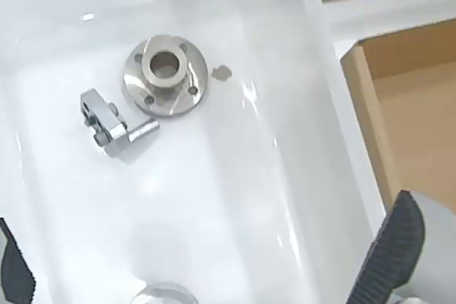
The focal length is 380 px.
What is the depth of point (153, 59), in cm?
24.7
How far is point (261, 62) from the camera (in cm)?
25.8
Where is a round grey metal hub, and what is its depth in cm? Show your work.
Position in the image: (165, 75)
Opposite edges: (123, 75), (208, 75)
Span in the image = 208 - 123 = 85 px
Actual span ~ 5.7 cm
Distance from the camera = focal length * actual span / span in the image = 380 * 5.7 / 85 = 25.5 cm
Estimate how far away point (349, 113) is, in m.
0.179
